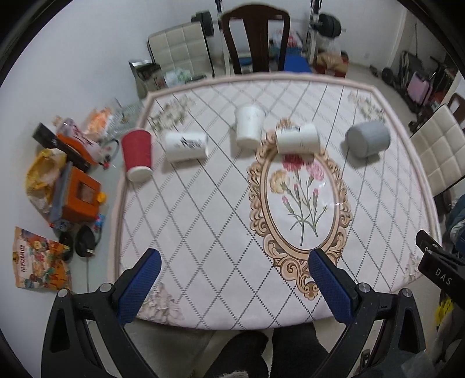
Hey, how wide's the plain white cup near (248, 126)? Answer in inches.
2.3in
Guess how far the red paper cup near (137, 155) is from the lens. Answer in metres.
0.363m
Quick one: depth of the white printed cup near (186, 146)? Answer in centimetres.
35.9cm
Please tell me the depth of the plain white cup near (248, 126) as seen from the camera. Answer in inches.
14.0in
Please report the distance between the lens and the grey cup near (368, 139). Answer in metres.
0.299m
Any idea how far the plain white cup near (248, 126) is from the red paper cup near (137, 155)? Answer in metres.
0.261m
